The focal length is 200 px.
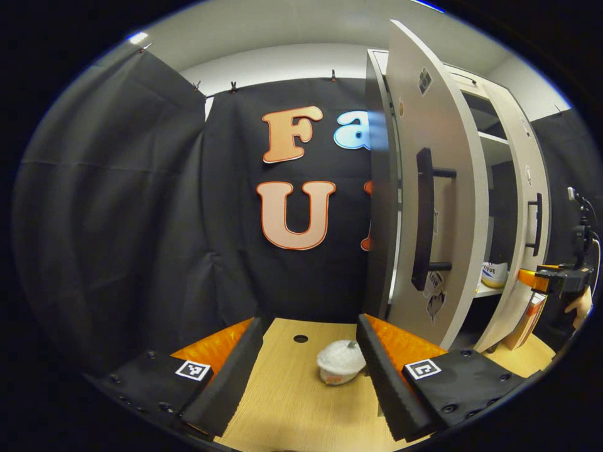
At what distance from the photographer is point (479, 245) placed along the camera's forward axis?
0.381ft

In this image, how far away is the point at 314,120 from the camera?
77.3 centimetres

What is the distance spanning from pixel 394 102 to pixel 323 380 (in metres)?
0.85

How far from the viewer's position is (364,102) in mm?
745

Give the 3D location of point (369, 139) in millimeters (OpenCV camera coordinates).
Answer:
(276, -407, 719)

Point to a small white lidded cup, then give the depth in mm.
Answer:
[340,363], 361 mm

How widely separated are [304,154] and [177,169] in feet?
1.76

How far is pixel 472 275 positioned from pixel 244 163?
896mm

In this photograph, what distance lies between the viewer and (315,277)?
2.700 ft

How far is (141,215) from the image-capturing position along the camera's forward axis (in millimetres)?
515

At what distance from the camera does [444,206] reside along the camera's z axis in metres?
0.17

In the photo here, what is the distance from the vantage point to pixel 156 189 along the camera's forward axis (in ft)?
1.90

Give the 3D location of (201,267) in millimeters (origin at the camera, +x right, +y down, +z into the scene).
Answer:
(-416, 192, 749)

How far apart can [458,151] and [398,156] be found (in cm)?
24.1

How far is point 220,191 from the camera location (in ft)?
2.73

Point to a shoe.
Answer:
(495,274)

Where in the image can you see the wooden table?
(284, 408)

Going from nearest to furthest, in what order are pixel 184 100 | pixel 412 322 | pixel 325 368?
1. pixel 412 322
2. pixel 325 368
3. pixel 184 100

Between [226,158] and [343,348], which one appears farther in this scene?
[226,158]

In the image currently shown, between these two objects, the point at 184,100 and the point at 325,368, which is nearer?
the point at 325,368
